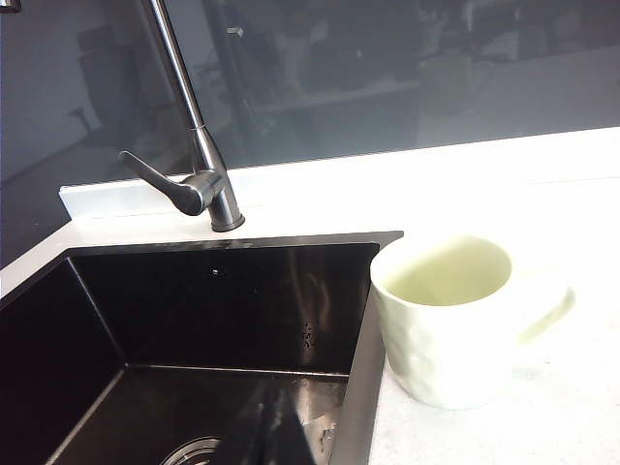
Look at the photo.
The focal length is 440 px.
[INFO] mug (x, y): x=446, y=321
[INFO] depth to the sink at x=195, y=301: 0.587m.
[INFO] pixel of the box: Not found.
